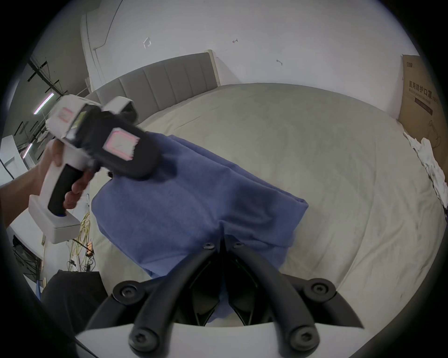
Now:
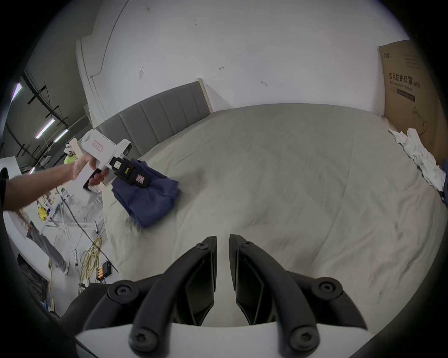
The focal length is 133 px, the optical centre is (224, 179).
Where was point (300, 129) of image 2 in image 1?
[320, 108]
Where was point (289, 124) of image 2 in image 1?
[307, 102]
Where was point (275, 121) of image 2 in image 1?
[292, 97]
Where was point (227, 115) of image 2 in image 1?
[236, 88]
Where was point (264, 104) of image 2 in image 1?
[277, 83]
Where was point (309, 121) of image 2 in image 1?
[329, 103]
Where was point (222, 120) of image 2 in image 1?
[231, 91]
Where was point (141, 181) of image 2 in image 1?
moved
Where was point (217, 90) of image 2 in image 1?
[227, 63]
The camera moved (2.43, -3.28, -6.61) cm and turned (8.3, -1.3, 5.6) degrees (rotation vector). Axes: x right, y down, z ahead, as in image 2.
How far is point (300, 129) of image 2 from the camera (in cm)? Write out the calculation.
In image 1: (320, 108)
Lens distortion: too large to triangulate
Depth ~ 40.7 cm
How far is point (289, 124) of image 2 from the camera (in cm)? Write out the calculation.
In image 1: (307, 102)
Lens distortion: too large to triangulate
Depth ~ 46.4 cm
